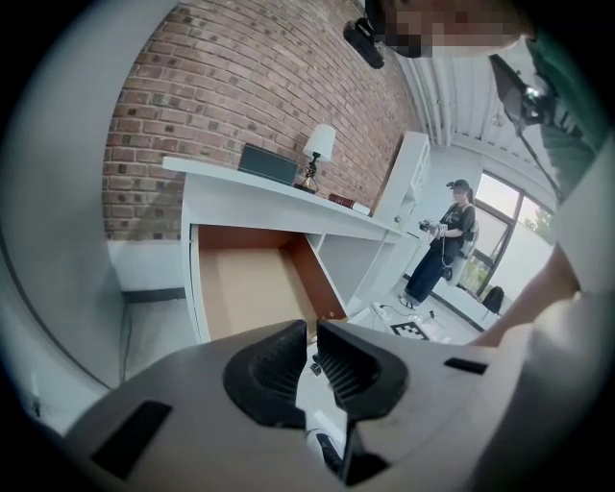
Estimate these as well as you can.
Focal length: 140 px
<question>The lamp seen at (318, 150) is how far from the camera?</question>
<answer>The camera is 662 mm from the lamp seen at (318, 150).</answer>
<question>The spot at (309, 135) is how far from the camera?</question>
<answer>The camera is 753 mm from the spot at (309, 135).</answer>
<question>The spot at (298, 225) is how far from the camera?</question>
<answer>The camera is 319 mm from the spot at (298, 225).</answer>
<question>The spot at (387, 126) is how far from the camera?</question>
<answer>The camera is 1115 mm from the spot at (387, 126).</answer>
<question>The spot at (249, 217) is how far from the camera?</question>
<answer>The camera is 239 mm from the spot at (249, 217).</answer>
